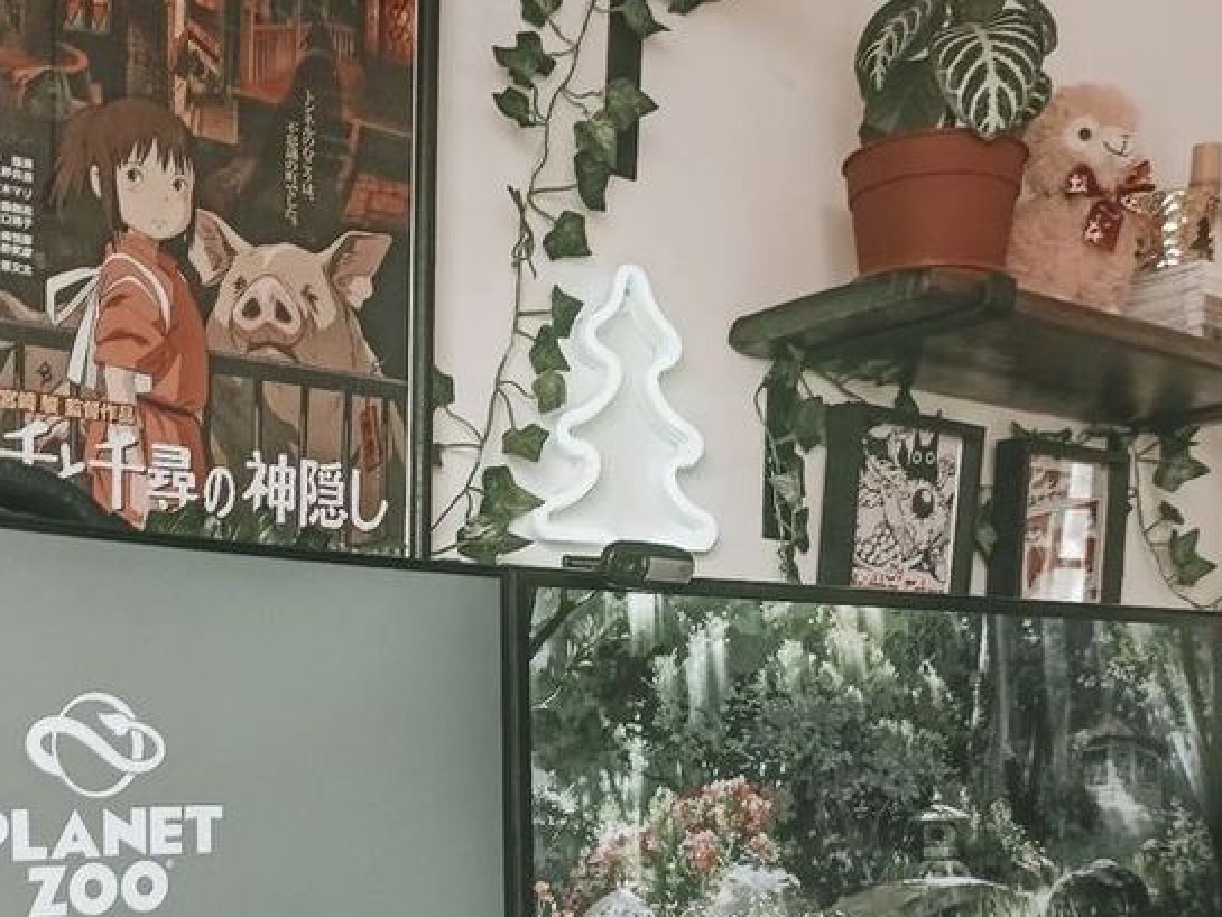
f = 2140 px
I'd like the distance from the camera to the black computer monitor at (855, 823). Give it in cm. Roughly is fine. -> approx. 145 centimeters
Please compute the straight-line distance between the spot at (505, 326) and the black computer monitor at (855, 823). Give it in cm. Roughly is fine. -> approx. 42 centimeters
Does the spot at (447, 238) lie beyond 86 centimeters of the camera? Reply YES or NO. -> YES
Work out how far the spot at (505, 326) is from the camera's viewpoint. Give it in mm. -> approx. 1472 millimeters
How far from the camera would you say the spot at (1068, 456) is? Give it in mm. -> approx. 1833 millimeters
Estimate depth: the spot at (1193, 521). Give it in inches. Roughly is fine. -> approx. 79 inches
